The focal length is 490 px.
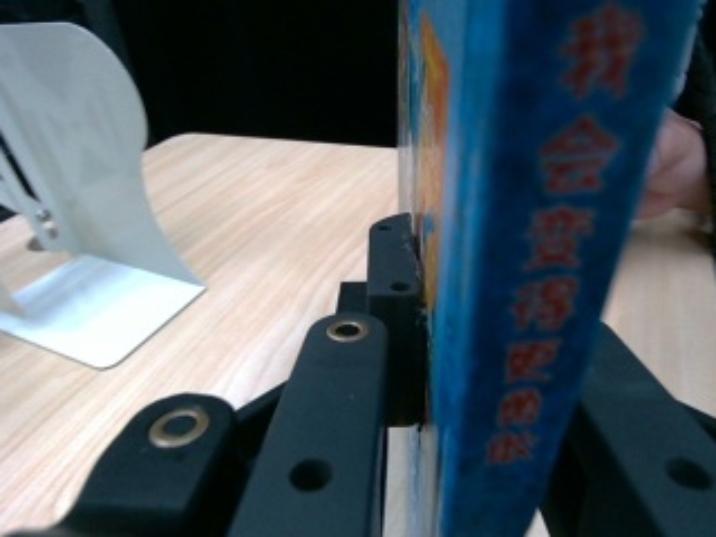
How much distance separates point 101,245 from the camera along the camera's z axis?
39.0 cm

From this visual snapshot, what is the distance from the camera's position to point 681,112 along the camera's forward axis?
0.27 meters

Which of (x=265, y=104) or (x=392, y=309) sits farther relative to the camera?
(x=265, y=104)

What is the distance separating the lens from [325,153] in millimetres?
543

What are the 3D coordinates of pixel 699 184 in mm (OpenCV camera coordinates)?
(218, -54, 292)

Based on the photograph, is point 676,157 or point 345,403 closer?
point 345,403

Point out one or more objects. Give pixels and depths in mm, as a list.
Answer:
- book (526, 224): 41 mm

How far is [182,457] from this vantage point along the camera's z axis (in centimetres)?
5.7

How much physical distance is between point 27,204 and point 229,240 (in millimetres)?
143

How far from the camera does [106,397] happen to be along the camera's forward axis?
0.28m

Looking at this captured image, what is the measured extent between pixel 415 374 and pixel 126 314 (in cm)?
30.4

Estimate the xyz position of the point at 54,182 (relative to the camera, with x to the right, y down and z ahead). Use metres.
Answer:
(-0.219, -0.063, 0.371)

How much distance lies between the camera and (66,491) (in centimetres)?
23.5

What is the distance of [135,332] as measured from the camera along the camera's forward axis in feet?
1.06

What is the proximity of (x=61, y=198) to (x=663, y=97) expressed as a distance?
16.64 inches

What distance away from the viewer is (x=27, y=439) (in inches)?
10.38

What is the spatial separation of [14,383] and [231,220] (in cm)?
19.8
